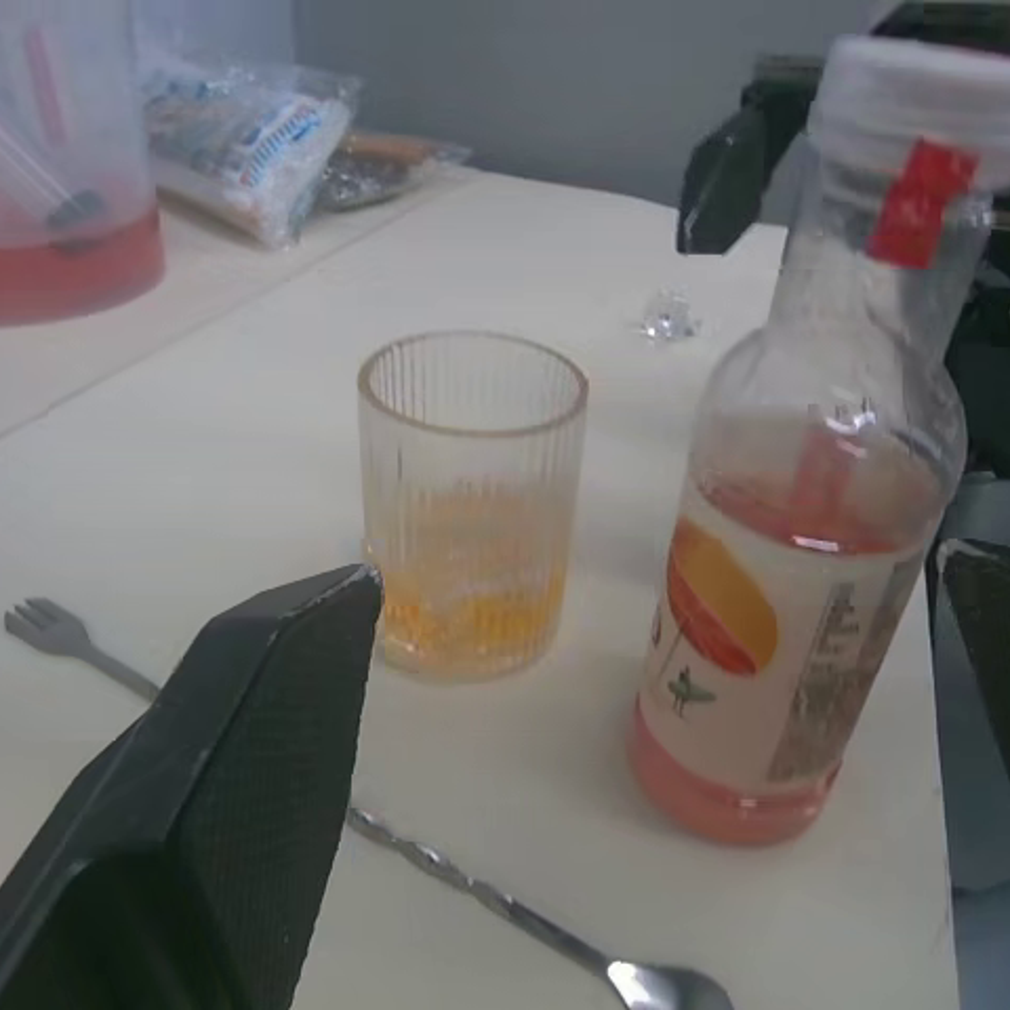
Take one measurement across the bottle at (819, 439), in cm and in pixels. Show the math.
True span ≈ 5.9 cm
Opposite edges: (698, 413), (959, 471)
Span in the image = √((959 − 698)² + (471 − 413)²) = 267 px
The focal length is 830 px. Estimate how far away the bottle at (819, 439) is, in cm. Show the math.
Depth = focal length × true span ÷ span in the image = 830 × 5.9 ÷ 267 = 18.3 cm
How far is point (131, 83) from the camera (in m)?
0.441
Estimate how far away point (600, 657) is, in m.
0.289
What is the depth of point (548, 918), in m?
0.209
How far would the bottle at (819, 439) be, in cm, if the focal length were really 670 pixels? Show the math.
Depth = focal length × true span ÷ span in the image = 670 × 5.9 ÷ 267 = 14.8 cm
